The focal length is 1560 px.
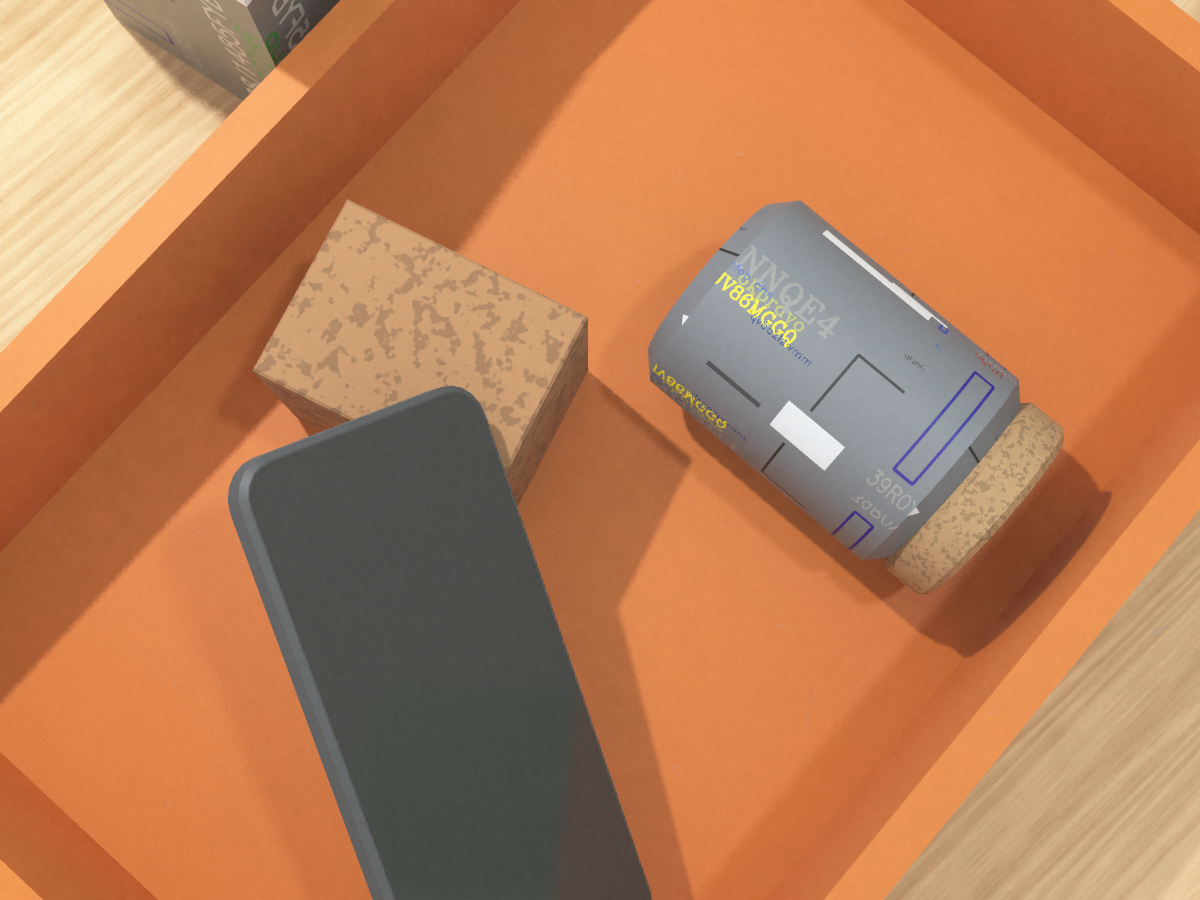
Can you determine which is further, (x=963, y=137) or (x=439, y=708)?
(x=963, y=137)

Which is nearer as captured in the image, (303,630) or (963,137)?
(303,630)

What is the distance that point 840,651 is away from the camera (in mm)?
466

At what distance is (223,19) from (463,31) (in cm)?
8.4

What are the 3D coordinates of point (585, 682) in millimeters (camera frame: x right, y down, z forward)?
(-4, 69, 464)

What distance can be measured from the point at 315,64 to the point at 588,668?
18.9 centimetres

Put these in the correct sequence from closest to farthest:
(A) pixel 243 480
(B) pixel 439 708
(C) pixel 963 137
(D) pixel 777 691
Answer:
1. (A) pixel 243 480
2. (B) pixel 439 708
3. (D) pixel 777 691
4. (C) pixel 963 137

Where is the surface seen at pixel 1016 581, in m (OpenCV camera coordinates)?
(0.125, 0.039, 0.470)

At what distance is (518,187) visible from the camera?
1.608 feet

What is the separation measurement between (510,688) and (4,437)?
0.497 ft

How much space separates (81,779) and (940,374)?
272 mm

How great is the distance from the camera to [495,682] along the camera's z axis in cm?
39.0

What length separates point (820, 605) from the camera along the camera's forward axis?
468mm

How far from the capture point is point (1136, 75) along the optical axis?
44.4 cm

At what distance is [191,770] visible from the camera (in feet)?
1.505

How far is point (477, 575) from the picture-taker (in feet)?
1.282

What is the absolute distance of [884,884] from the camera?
1.261 ft
